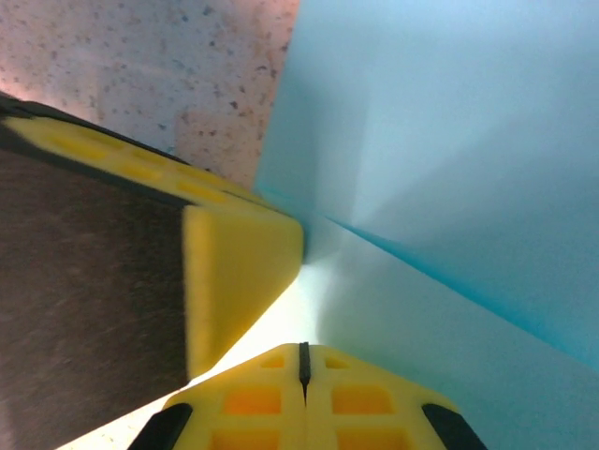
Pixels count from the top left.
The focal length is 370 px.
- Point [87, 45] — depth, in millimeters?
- That's 131 millimeters.
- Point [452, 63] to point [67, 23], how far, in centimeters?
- Straight line: 13.9 centimeters.
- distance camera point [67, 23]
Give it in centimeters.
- I'd estimate 13.4 centimeters.
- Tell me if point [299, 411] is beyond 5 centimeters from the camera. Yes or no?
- Yes.
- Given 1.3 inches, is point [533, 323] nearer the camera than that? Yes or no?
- No.
